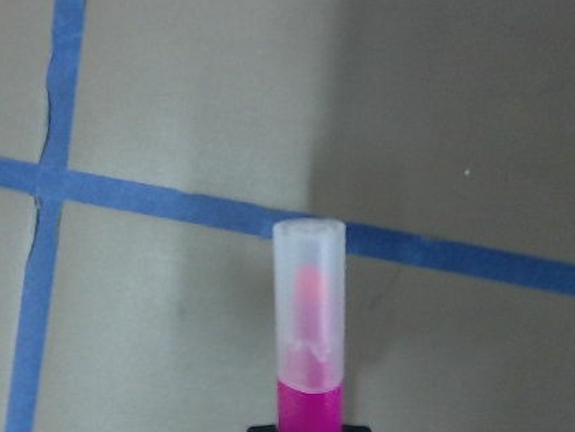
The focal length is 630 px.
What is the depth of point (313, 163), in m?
0.20
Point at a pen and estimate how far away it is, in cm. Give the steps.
Location: (307, 244)
Endpoints: (277, 391), (342, 391)
Apparent span = 342 - 277 = 65 px
Actual span ≈ 1.5 cm
Distance = focal length * actual span / apparent span = 630 * 1.5 / 65 = 14.5 cm
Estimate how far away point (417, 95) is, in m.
0.19
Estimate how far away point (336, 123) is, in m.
0.20
